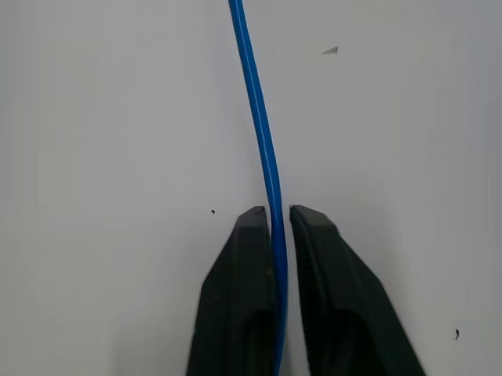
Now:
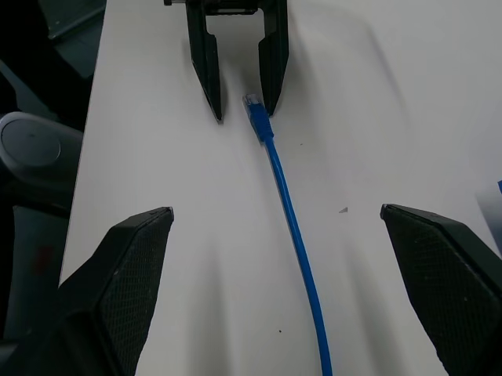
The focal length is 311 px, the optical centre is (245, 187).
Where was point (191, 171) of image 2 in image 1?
out of view
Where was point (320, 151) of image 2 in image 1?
out of view
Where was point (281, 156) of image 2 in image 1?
out of view
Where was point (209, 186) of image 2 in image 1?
[131, 15]
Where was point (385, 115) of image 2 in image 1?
out of view
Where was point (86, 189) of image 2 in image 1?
out of view
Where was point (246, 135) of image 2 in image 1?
out of view
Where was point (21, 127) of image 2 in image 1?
out of view
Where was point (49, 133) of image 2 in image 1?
out of view
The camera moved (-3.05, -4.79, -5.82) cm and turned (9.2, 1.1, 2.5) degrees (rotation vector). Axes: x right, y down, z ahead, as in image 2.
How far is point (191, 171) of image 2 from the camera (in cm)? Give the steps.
Same point in image 1: out of view, so can't triangulate
Depth by eye ≈ 19.9 cm
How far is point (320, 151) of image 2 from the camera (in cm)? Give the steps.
Same point in image 1: out of view, so can't triangulate
Depth by eye ≈ 21.0 cm
